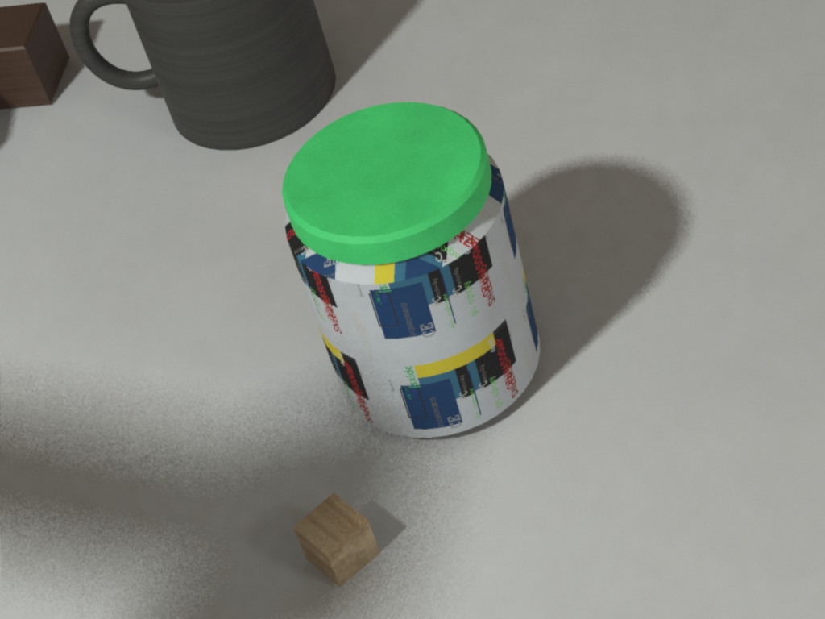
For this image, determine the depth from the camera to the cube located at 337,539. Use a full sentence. The cube located at 337,539 has a depth from the camera of 672 millimeters.
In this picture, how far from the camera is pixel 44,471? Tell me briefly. The range from the camera to pixel 44,471 is 760 millimeters.
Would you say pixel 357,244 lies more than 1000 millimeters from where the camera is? no
